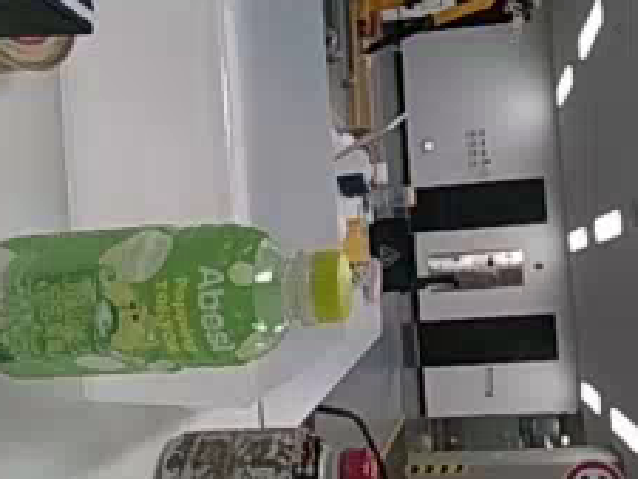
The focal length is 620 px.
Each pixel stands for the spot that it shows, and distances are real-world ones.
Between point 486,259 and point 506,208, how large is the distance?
0.601 meters

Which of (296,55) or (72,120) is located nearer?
(72,120)

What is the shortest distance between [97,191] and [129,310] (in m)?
0.115

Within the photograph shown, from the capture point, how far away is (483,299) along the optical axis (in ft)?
22.144

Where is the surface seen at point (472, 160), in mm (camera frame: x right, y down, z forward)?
(1685, -870, 6627)

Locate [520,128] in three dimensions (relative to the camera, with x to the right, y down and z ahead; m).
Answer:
(2.209, -1.214, 6.568)

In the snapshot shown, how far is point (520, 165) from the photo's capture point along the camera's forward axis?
6.545 meters

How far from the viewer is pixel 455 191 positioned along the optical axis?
21.707 ft

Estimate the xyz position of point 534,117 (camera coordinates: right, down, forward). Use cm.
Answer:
(235.8, -133.6, 653.5)

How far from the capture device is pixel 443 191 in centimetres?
663.3

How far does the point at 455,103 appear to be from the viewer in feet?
21.903

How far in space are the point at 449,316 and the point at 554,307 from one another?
117.5 cm

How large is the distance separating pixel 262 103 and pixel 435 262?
628.0 cm

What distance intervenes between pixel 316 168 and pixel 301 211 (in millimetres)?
40

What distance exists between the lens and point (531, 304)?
6.633m

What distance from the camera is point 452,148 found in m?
6.639

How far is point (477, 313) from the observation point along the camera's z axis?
6739 mm

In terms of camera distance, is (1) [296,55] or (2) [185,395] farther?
(1) [296,55]

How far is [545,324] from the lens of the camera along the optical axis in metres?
6.636

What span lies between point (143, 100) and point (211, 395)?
0.500ft
